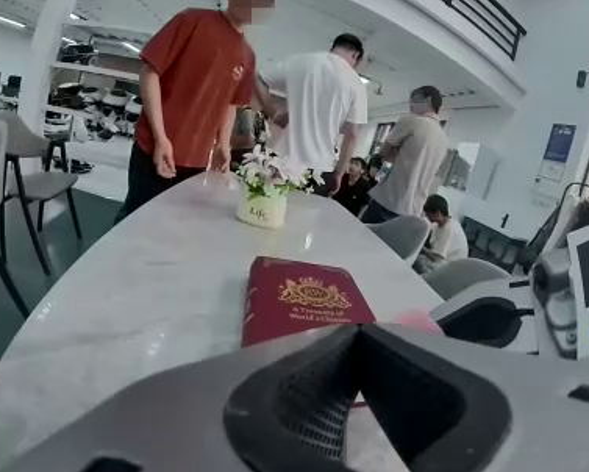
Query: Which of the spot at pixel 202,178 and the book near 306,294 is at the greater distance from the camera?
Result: The spot at pixel 202,178, it's more distant.
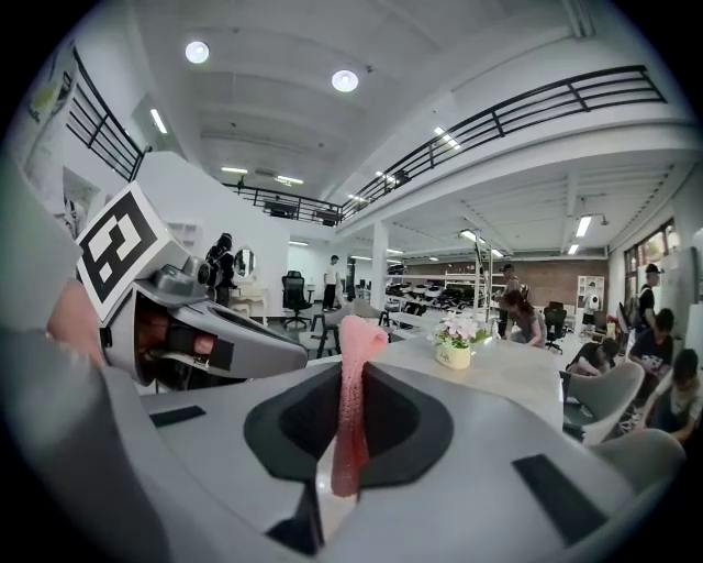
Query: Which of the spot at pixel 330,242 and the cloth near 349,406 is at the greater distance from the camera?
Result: The spot at pixel 330,242, it's more distant.
